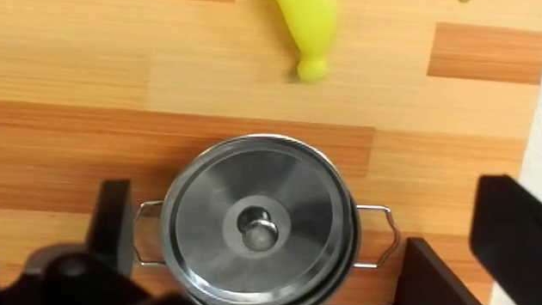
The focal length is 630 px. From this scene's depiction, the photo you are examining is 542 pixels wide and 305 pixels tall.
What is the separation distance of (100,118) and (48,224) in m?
0.07

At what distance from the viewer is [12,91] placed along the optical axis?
1.037ft

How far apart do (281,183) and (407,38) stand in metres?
0.10

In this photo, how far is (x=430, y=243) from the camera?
386 millimetres

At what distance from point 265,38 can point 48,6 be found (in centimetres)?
11.3

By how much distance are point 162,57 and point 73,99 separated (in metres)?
0.05

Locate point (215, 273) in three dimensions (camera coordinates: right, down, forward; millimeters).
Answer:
(-31, 66, 343)

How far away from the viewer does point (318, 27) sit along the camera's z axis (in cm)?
30.9

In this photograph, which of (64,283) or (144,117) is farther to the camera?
(144,117)

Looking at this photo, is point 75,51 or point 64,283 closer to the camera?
point 64,283

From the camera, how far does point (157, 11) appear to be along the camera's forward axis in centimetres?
31.8

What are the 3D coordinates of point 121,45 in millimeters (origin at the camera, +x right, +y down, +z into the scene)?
(-78, -55, 320)

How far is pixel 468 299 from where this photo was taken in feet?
1.07

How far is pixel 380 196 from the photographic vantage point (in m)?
0.37

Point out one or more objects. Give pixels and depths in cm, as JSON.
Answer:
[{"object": "lid", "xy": [259, 207], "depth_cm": 34.5}]

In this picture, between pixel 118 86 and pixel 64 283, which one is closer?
pixel 64 283

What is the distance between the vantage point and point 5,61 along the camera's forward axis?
0.31 m

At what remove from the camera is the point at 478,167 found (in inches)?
14.81
